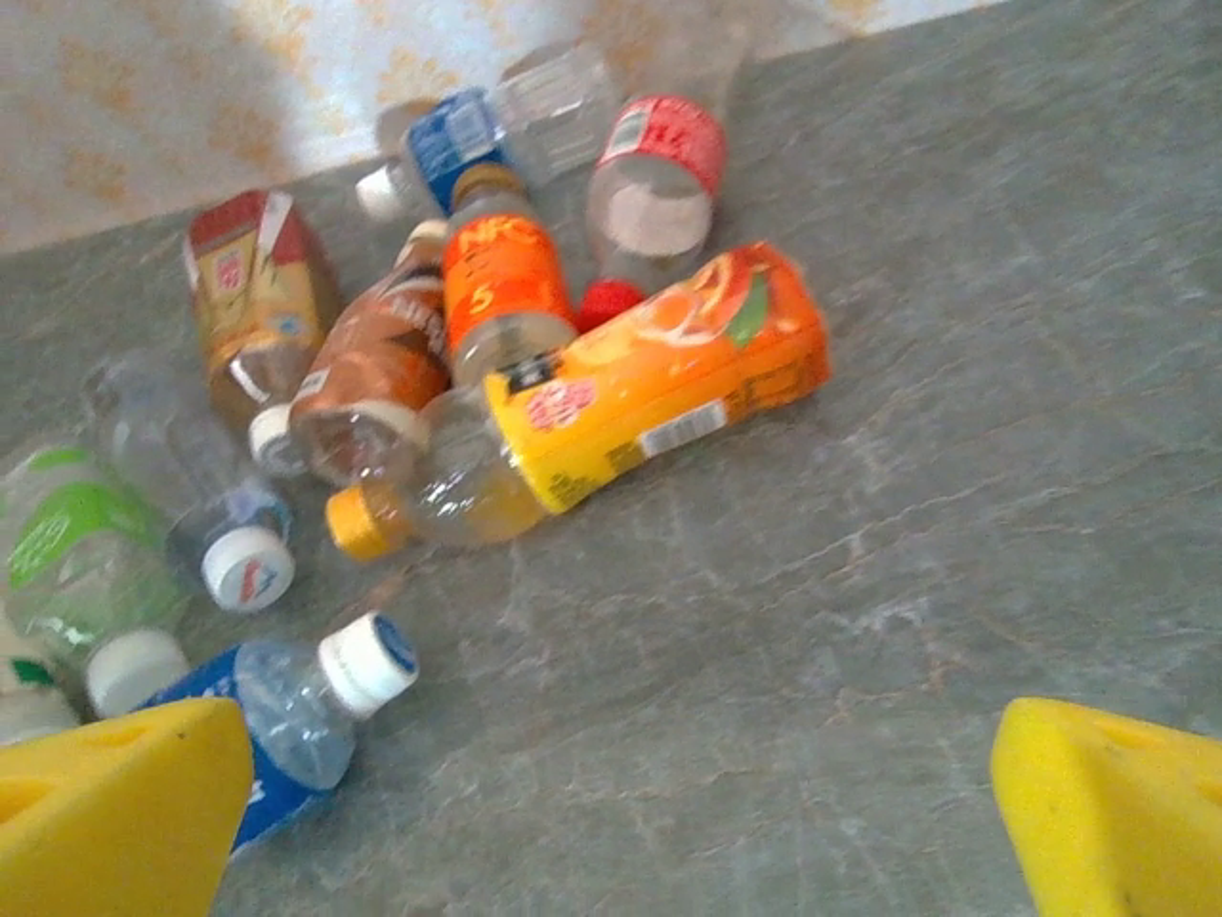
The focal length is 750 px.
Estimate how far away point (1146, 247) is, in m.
0.309
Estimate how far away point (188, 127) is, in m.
0.536
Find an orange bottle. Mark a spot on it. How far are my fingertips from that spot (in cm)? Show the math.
Where the fingertips would meet: at (621, 733), depth ≈ 9.3 cm
Orange bottle: at (728, 344), depth ≈ 27.0 cm
Forward = object depth - fingertip depth = 27.0 - 9.3 = 17.7 cm
Right of the fingertips ≈ 3.9 cm
Down from the fingertips ≈ -7.4 cm
Total distance = sqrt(forward^2 + right^2 + down^2) = sqrt(17.7^2 + 3.9^2 + (-7.4)^2) = 19.6 cm
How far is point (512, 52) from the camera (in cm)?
48.0
